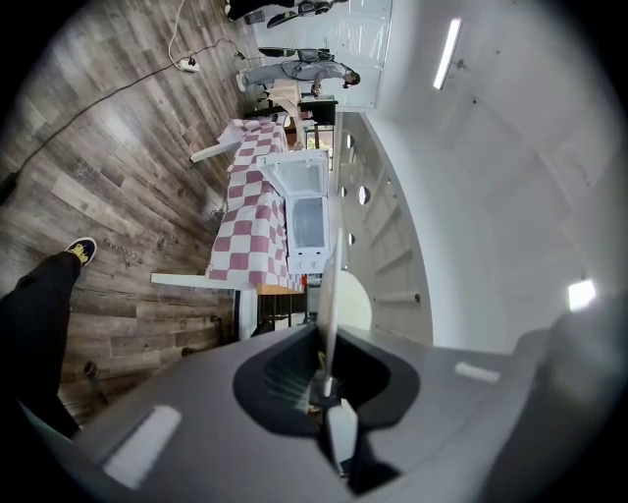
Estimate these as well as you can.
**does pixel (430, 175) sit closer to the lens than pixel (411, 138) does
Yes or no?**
yes

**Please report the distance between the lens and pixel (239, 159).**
0.67 metres

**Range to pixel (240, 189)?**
0.64 metres

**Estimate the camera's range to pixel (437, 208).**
1.80 metres

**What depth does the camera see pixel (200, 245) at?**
1.04 metres

